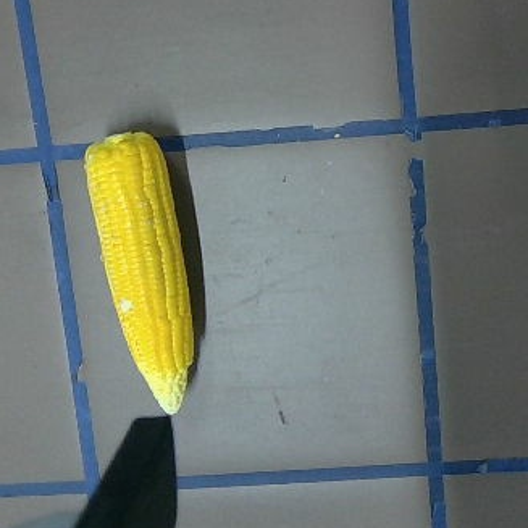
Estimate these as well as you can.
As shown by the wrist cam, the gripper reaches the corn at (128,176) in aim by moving up.
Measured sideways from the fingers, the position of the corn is 14.3 cm left.
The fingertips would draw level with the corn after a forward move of 30.0 cm.
